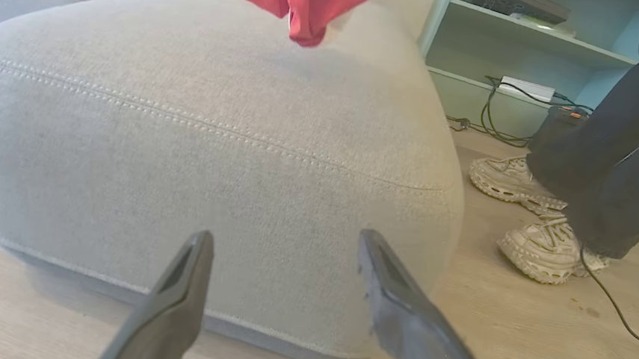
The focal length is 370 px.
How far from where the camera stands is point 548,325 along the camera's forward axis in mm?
744

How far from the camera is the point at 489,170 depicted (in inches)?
45.41

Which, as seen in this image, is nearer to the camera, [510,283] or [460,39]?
[510,283]

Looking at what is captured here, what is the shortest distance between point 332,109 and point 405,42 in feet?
1.370

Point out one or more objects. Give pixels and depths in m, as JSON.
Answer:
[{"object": "seat", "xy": [178, 163], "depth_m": 0.324}]

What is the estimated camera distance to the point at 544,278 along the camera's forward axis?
2.758 ft

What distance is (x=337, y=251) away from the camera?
33.9 centimetres

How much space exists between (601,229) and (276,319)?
0.776 m

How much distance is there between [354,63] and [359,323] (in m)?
0.304

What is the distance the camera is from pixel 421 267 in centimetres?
35.6

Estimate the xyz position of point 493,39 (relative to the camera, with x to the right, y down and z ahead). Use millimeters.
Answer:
(714, -575, 1565)

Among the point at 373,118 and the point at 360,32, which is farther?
the point at 360,32

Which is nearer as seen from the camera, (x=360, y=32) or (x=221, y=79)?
(x=221, y=79)

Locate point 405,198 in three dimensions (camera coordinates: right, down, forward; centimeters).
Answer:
(7.6, 1.7, 33.2)

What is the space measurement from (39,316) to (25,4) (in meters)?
0.614

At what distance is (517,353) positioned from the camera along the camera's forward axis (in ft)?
2.157

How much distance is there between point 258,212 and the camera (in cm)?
33.3

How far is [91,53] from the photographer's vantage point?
336 millimetres
